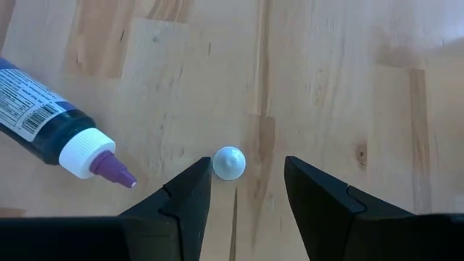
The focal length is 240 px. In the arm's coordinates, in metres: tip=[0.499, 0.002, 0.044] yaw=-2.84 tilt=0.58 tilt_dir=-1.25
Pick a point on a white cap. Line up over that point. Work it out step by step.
White cap: pixel (229, 162)
Going straight down, the gripper lands at: (247, 173)
Gap right in the picture ≈ -0.012 m
Gap up in the picture ≈ 0.006 m
Picture right, in the arm's axes = (cos(yaw), sin(yaw)) = (cos(-2.84), sin(-2.84)) = (-0.955, -0.297)
Picture up, in the arm's axes = (-sin(yaw), cos(yaw)) = (0.297, -0.955)
Move = gap right × picture right + gap up × picture up = -0.012 × (-0.955, -0.297) + 0.006 × (0.297, -0.955) = (0.013, -0.002) m
New position = tip + move = (0.499, 0.002) + (0.013, -0.002) = (0.512, 0.000) m
Distance to move = √(0.013² + (-0.002)²) = 0.013 m
Lined up to begin with (within 0.02 m)? 0.013 < 0.02, so yes
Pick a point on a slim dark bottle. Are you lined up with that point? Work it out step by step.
Slim dark bottle: pixel (54, 130)
Going straight down, the gripper lands at: (247, 173)
Gap right in the picture ≈ -0.106 m
Gap up in the picture ≈ 0.020 m
Picture right, in the arm's axes = (cos(yaw), sin(yaw)) = (cos(-2.84), sin(-2.84)) = (-0.955, -0.297)
Picture up, in the arm's axes = (-sin(yaw), cos(yaw)) = (0.297, -0.955)
Move = gap right × picture right + gap up × picture up = -0.106 × (-0.955, -0.297) + 0.020 × (0.297, -0.955) = (0.107, 0.012) m
New position = tip + move = (0.499, 0.002) + (0.107, 0.012) = (0.606, 0.014) m
Distance to move = √(0.107² + 0.012²) = 0.108 m
Lined up (within 0.02 m)? 0.108 ≥ 0.02, so no
